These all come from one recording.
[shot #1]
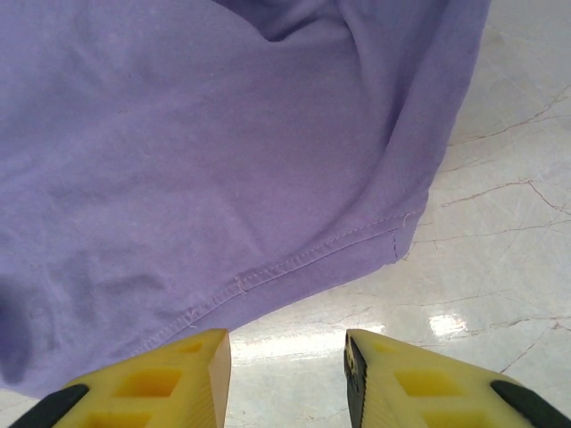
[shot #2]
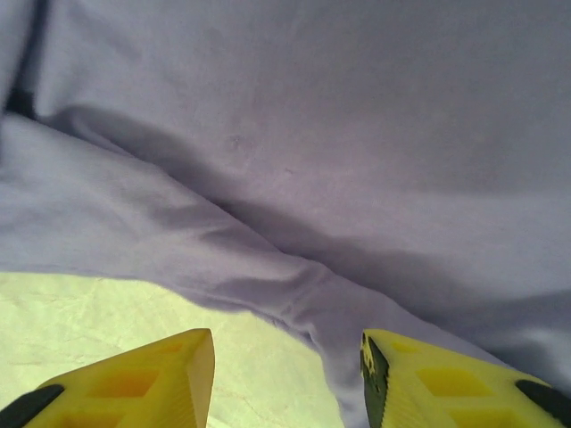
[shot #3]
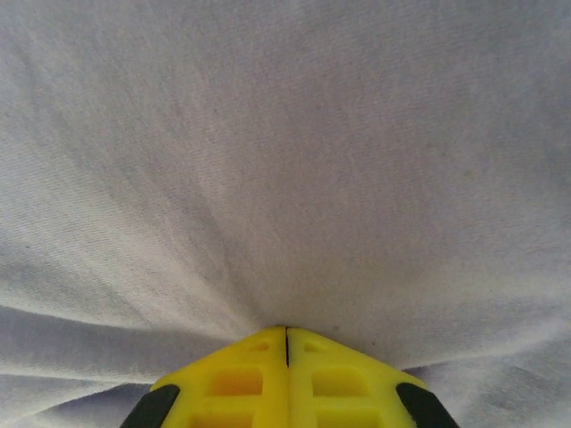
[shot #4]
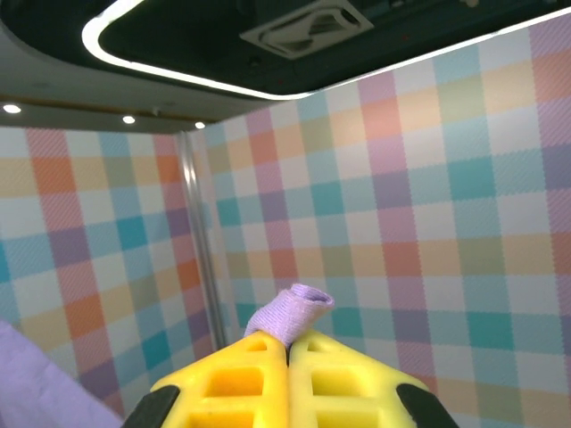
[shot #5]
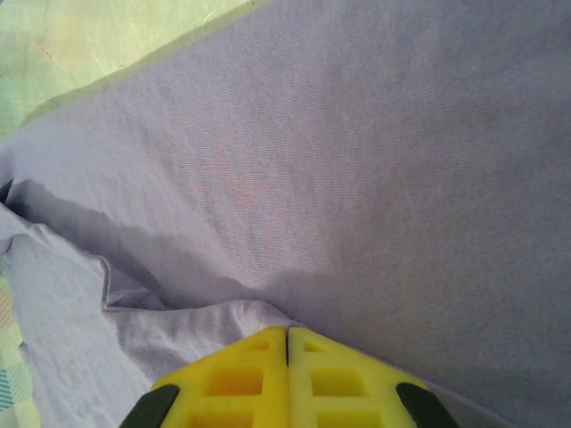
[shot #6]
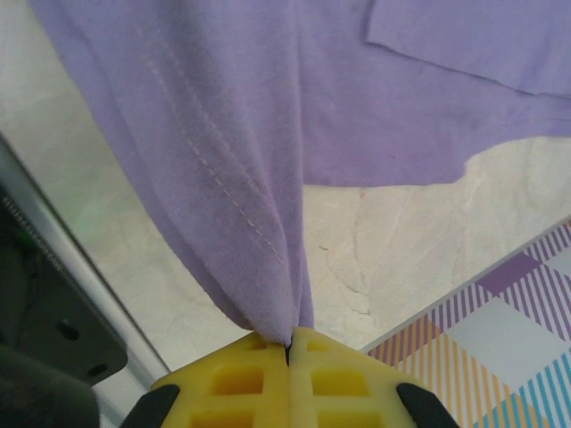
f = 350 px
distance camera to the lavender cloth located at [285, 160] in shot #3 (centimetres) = 7.0
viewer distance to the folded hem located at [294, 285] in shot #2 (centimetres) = 14.5
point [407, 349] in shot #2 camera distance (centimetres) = 7.7
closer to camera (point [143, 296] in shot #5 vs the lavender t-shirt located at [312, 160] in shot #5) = lavender t-shirt located at [312, 160] in shot #5
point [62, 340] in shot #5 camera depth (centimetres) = 33.2
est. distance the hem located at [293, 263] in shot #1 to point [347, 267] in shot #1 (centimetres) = 2.7
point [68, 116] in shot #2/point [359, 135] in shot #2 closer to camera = point [359, 135] in shot #2
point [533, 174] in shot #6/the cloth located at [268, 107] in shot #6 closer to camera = cloth located at [268, 107] in shot #6
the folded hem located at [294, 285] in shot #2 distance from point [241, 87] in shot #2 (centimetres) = 8.0
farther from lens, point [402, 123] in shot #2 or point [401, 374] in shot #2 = point [402, 123] in shot #2
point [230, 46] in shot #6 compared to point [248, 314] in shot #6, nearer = point [248, 314] in shot #6
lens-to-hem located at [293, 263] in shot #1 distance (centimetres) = 18.3
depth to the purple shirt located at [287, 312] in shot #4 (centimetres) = 8.4
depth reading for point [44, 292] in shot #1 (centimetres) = 21.4
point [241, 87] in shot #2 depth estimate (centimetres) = 12.5
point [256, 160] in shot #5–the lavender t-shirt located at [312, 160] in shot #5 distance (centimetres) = 2.2
